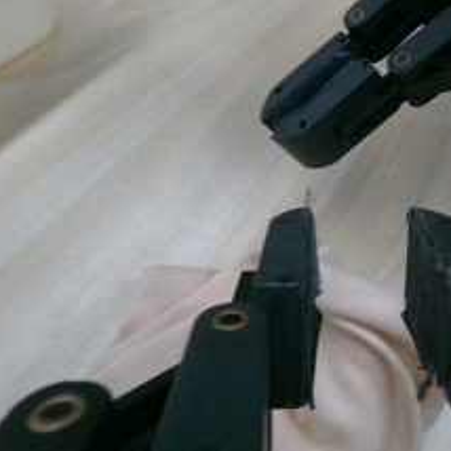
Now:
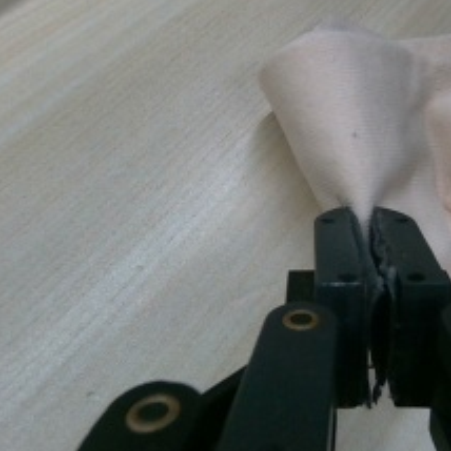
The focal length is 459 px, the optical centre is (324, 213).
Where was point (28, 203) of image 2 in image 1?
out of view
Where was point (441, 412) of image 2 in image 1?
on the gripper
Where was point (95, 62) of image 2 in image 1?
out of view
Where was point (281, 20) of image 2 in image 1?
[107, 250]
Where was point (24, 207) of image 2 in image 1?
out of view
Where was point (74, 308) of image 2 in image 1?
out of view
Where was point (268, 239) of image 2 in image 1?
out of view
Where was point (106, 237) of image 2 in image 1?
out of view
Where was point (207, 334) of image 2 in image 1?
out of view
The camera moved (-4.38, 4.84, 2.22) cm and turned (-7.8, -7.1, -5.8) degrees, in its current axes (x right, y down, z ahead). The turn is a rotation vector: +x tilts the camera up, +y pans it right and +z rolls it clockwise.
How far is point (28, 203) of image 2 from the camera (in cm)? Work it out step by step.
Same point in image 1: out of view, so can't triangulate
Depth ≈ 11.4 cm
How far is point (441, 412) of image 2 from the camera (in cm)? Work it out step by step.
Same point in image 1: it moves with the camera, so can't triangulate
Depth ≈ 6.9 cm
